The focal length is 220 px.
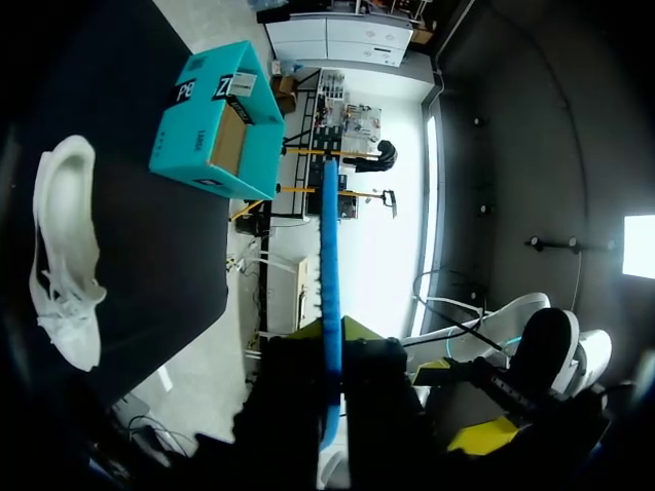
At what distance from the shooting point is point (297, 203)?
10.128 ft

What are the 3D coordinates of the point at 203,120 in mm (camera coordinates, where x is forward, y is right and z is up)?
(270, -208, 204)

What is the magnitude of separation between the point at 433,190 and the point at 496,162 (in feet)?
3.92

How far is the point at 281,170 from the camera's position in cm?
302.6

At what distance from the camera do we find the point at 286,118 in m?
2.97

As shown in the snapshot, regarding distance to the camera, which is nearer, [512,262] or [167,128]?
[167,128]

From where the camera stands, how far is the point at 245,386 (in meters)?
2.46

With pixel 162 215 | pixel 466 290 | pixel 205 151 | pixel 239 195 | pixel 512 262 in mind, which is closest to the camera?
pixel 205 151

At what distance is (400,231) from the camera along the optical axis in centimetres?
316.9

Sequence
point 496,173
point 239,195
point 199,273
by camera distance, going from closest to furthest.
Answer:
1. point 199,273
2. point 239,195
3. point 496,173

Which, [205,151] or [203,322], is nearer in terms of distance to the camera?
[205,151]

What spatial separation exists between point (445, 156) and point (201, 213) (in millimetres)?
3446

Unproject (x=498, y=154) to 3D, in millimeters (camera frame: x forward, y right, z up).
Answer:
(2292, 2568, 1360)

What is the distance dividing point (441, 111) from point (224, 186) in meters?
3.77

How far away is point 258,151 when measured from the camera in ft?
2.17

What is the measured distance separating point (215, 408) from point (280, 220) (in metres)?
2.69

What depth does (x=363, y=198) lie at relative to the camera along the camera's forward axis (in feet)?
10.00

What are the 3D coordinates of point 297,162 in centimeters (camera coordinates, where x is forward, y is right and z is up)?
(302.7, -44.6, 122.3)

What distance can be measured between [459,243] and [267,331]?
3386 mm

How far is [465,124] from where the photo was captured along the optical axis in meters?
2.73

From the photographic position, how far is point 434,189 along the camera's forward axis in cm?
281.1

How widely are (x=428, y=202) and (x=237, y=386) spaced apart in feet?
12.54

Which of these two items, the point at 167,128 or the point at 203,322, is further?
the point at 203,322
